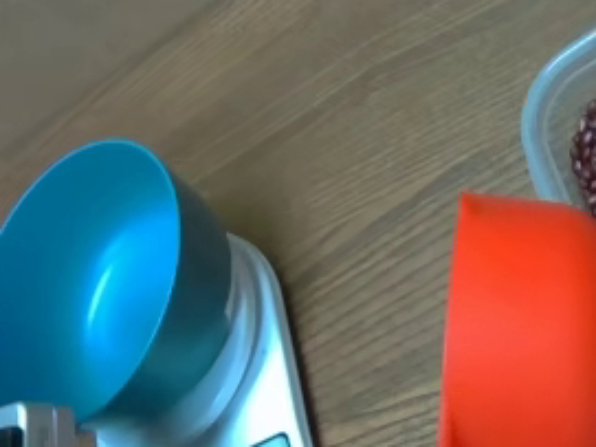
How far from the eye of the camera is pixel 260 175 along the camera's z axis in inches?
20.08

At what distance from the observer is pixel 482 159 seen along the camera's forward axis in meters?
0.401

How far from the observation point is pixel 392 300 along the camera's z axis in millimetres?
405

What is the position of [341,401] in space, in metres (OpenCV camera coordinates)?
(0.025, 0.101, 0.401)

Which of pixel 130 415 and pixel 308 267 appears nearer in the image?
pixel 130 415

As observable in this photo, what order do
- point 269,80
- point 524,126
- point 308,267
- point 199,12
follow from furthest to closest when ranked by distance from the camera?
point 199,12 → point 269,80 → point 308,267 → point 524,126

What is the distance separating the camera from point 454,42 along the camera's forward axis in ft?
1.468

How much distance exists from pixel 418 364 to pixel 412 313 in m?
0.030

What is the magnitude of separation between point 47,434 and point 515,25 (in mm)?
330

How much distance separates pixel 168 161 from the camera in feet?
1.901

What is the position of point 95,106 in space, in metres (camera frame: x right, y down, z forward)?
(-0.166, -0.097, 0.668)

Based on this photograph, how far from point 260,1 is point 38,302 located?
276mm

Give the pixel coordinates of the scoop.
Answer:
[537, 371]

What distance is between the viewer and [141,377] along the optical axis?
14.45 inches

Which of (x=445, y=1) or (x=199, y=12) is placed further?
(x=199, y=12)

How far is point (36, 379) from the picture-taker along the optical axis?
0.454m

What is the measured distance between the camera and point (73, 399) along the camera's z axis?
0.453 m

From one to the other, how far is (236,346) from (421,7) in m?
0.248
